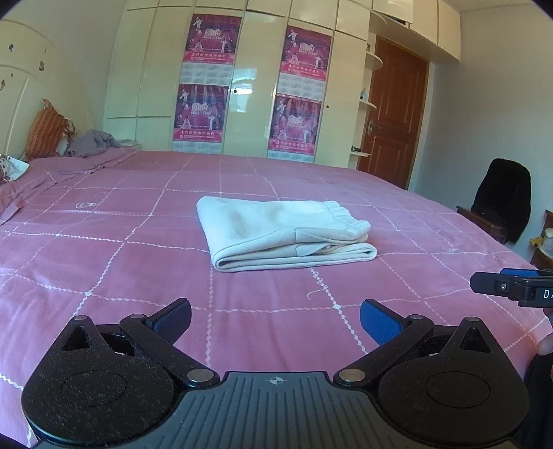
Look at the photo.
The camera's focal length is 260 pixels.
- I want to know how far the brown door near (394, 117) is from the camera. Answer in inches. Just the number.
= 99.8
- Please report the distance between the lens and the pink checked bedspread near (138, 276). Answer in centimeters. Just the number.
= 34.4
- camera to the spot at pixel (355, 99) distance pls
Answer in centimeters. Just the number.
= 195.0
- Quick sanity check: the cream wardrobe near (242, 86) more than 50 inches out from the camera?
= yes
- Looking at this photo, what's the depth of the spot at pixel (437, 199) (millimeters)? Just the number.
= 2532
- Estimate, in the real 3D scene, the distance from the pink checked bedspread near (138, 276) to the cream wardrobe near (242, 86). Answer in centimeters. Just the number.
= 184.2
